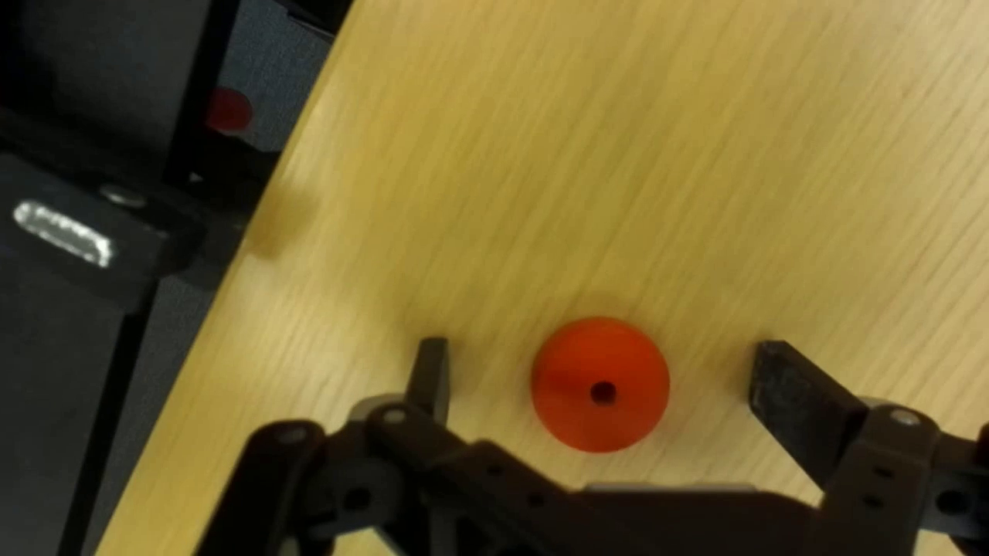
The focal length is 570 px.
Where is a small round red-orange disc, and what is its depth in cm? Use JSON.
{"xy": [599, 367], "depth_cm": 14.9}
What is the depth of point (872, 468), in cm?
9.2
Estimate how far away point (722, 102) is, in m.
0.14
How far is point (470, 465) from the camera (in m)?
0.09
